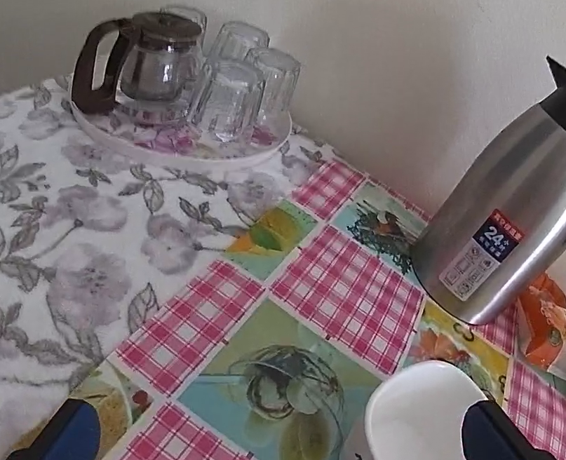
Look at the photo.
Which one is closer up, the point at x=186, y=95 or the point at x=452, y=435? Comparing how far the point at x=186, y=95 and the point at x=452, y=435 are from the camera, the nearer is the point at x=452, y=435.
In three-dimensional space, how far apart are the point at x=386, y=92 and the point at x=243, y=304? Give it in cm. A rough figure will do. The segment joining the point at x=386, y=92 and the point at x=243, y=304 has a length of 34 cm.
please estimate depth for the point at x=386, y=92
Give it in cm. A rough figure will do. From the look of it, the point at x=386, y=92 is 52 cm from the camera.
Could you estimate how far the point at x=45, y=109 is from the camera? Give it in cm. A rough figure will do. Measured from the camera, the point at x=45, y=109 is 42 cm away.
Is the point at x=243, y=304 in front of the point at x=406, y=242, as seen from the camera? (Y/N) Y.
